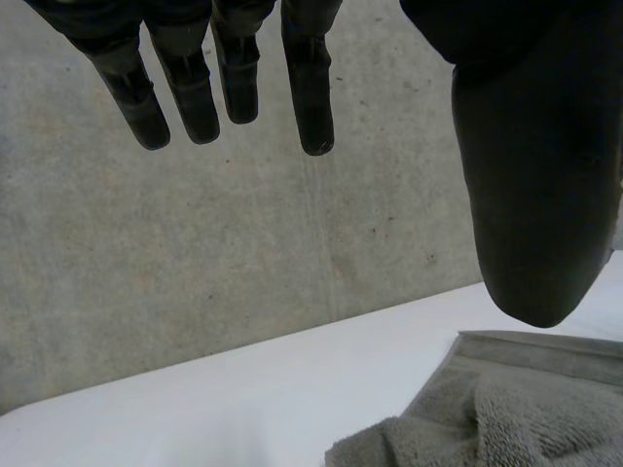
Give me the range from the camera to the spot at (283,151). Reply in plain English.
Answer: The camera sees the spot at (283,151) at a depth of 64.6 cm.
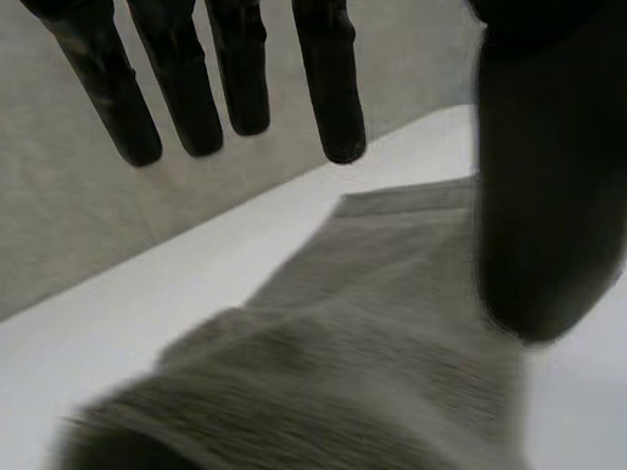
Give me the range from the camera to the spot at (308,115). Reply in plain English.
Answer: The camera sees the spot at (308,115) at a depth of 82.7 cm.
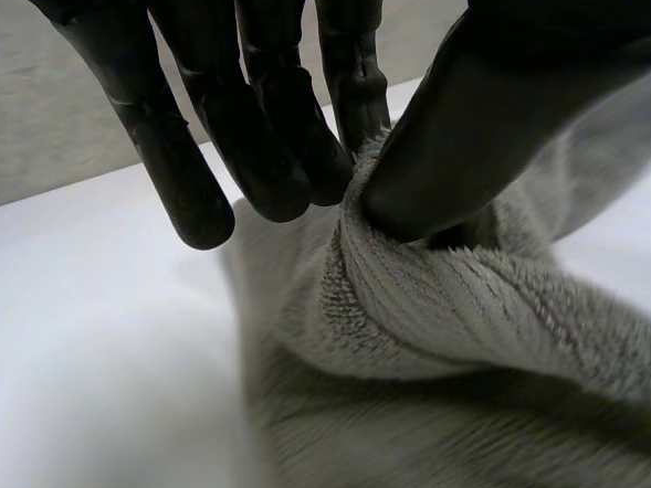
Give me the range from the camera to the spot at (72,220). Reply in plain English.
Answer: The camera sees the spot at (72,220) at a depth of 46.2 cm.
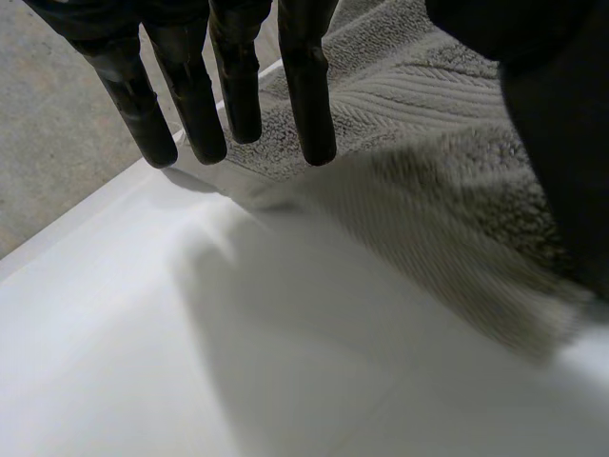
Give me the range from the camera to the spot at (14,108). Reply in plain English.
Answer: The camera sees the spot at (14,108) at a depth of 46.0 cm.
